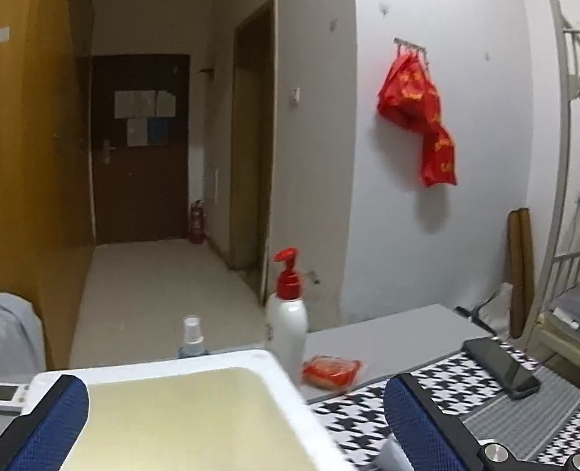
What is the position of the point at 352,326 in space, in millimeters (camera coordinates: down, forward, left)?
(164, 636, -118)

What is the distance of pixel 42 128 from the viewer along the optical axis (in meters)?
1.26

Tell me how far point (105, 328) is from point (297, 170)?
4.791 ft

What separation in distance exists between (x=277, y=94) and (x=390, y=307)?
136.9 centimetres

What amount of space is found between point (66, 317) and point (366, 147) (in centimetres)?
171.7

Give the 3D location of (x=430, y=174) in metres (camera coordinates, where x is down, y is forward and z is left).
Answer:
(-0.290, 1.557, -0.652)

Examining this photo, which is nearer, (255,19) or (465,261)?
(465,261)

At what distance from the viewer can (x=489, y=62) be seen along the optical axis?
1.71 meters

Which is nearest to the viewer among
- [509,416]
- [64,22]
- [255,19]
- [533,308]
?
[509,416]

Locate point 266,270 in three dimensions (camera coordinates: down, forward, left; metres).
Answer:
(0.226, 2.336, 0.151)

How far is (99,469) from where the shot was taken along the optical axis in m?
0.20

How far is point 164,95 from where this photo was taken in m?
3.43

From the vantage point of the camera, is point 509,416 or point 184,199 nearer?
point 509,416

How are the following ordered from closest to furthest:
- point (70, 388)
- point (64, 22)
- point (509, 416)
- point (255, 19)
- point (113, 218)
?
point (70, 388) < point (509, 416) < point (64, 22) < point (255, 19) < point (113, 218)

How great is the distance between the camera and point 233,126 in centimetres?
275.9

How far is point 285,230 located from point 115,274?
1.60 meters

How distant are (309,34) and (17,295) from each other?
180.5 centimetres

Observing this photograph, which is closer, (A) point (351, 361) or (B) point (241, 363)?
(B) point (241, 363)

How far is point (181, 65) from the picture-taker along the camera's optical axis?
134.49 inches

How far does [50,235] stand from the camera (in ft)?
4.64

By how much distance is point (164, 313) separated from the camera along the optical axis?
85.59 inches

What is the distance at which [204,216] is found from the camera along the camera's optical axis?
376.6cm

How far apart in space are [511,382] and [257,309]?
201.1 centimetres
